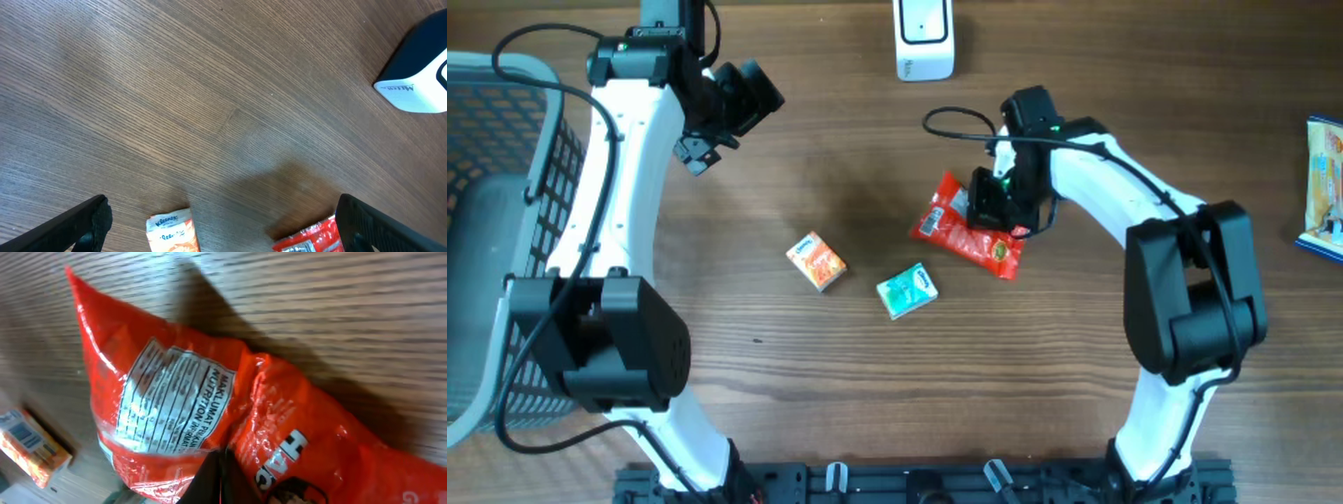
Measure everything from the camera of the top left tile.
Does the orange box at pixel (x=171, y=231) appear on the right-hand side relative to the gripper? Yes or no? -> No
How far is the scanner at pixel (x=419, y=77) from where the fingertips are? Use metres. Reply in plain English. -> Straight-line range from the fingertips to the scanner at pixel (x=419, y=77): 0.294 meters.
Project the fingertip-to-orange box at pixel (x=171, y=231) vector onto the approach axis: how long is it? Use metres. Use a full sentence. -> To be level with the orange box at pixel (x=171, y=231), the gripper must still advance 0.102 meters.
